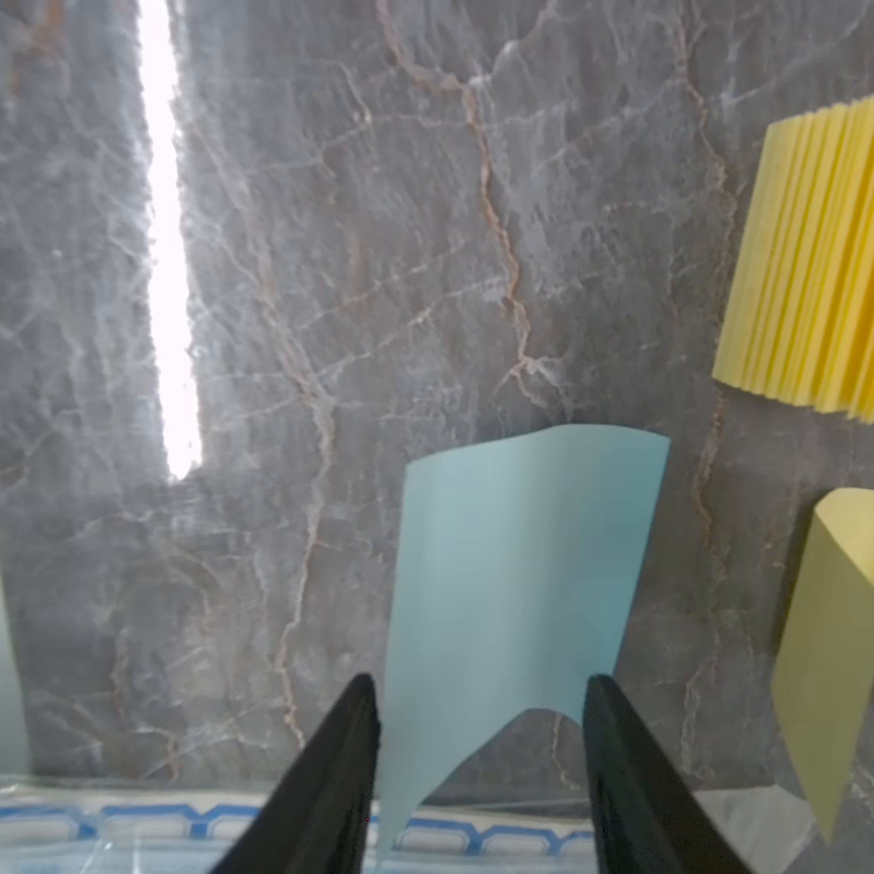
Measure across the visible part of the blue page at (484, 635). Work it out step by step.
Actual size ≈ 6.4 cm
Endpoints: (389, 625), (618, 649)
Size in pixels = √((618 - 389)² + (649 - 625)²) = 230 px
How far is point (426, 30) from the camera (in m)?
0.092
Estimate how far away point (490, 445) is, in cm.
11.4
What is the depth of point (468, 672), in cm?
12.9
